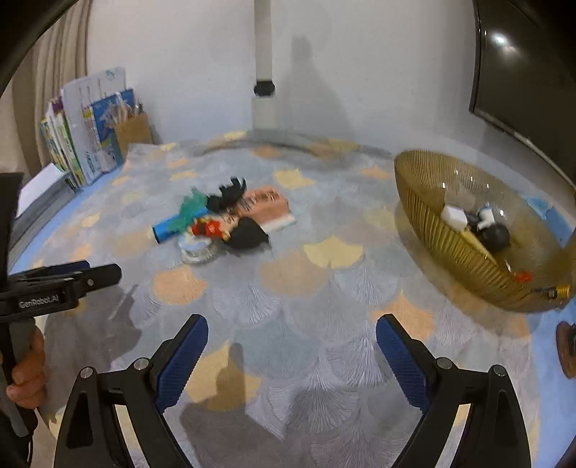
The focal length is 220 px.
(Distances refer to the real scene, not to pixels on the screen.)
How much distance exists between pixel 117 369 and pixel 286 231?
20.2 centimetres

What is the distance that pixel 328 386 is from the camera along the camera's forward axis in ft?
0.395

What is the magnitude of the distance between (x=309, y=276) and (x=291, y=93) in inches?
14.40

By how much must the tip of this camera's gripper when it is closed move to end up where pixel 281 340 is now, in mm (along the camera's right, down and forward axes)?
(-7, 22, 15)

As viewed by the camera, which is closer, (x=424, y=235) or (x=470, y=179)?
(x=424, y=235)

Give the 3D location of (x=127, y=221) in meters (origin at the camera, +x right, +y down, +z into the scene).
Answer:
(-0.224, -0.045, 0.245)

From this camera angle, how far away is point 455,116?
27.3 centimetres

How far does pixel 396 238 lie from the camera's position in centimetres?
21.7

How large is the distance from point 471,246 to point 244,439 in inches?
7.25

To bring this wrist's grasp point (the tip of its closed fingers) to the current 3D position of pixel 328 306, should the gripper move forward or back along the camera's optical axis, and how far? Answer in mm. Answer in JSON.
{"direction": "forward", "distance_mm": 34}

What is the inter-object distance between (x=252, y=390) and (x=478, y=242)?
285 mm

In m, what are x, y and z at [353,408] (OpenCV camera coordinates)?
(0.039, 0.094, 0.109)

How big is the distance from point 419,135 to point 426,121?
36 mm

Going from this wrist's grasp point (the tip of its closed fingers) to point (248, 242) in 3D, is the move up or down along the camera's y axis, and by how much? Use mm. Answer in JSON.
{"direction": "up", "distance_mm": 47}

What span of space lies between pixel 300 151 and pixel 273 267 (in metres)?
0.241

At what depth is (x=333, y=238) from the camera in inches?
8.56

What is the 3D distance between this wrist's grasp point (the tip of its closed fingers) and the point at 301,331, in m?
0.027

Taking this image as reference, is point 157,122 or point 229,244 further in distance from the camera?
point 157,122

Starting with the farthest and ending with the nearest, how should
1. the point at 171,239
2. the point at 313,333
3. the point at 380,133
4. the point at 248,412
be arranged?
the point at 380,133 > the point at 171,239 > the point at 313,333 > the point at 248,412

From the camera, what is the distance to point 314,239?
216mm

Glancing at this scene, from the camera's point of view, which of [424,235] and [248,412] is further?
[424,235]

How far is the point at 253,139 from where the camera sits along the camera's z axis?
34.0 cm

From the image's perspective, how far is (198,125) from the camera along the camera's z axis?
431mm

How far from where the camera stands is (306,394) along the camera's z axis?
117mm

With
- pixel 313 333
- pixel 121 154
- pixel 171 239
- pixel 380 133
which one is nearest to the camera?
pixel 313 333

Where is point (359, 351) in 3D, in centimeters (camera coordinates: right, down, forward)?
(4.7, 6.6, 13.6)

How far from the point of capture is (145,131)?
0.412m
